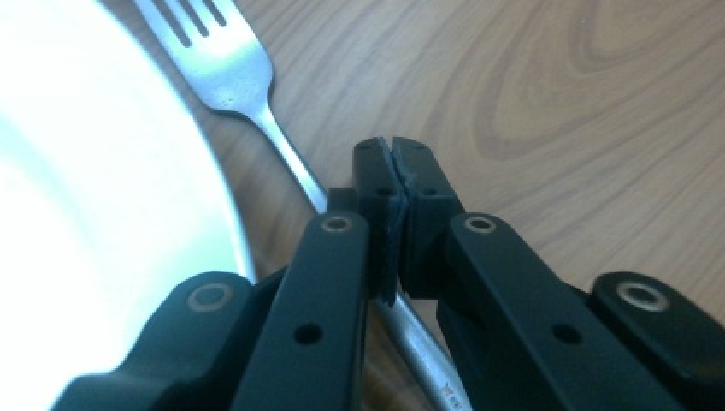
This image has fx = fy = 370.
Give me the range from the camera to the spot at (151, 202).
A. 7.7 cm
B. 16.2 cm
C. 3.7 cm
A

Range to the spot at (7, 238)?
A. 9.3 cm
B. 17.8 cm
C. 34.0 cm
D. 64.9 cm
A

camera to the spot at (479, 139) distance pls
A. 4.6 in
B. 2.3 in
A

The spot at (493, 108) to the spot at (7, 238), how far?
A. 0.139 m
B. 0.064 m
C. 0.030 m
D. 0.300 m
A

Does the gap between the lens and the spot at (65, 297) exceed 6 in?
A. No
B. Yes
A

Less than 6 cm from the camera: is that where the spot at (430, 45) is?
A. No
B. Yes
A

